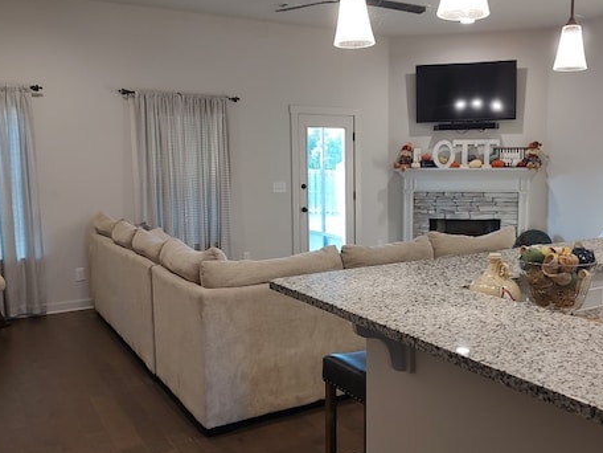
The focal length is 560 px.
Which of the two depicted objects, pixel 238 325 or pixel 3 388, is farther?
pixel 3 388

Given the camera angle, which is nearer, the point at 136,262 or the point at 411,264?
the point at 411,264

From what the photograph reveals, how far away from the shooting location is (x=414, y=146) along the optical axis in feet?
23.7

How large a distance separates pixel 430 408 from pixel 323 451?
4.93 feet

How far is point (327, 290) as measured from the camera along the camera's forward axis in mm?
1609

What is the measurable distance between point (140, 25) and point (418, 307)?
5313 mm

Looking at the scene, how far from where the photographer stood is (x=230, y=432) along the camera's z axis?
9.70 ft

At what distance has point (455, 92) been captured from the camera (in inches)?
269

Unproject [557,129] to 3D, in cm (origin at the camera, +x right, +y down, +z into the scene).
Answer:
(310, -118, 654)

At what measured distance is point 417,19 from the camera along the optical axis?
20.2 ft

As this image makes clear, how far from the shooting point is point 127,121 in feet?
19.0

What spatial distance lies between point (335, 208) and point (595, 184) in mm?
3110

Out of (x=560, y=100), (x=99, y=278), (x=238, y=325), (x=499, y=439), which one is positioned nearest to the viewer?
(x=499, y=439)

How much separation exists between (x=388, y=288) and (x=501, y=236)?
226cm

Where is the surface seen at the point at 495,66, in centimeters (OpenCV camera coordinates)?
(238, -196, 668)

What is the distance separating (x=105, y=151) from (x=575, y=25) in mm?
4598

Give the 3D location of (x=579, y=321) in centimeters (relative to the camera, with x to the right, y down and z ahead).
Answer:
(63, 21, 122)

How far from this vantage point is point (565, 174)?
256 inches

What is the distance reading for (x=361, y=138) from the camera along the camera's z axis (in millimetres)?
7139

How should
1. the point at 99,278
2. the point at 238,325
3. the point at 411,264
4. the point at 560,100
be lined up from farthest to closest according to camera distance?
the point at 560,100
the point at 99,278
the point at 238,325
the point at 411,264

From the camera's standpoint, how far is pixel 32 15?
5.32 meters

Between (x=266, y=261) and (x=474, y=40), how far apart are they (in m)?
5.04
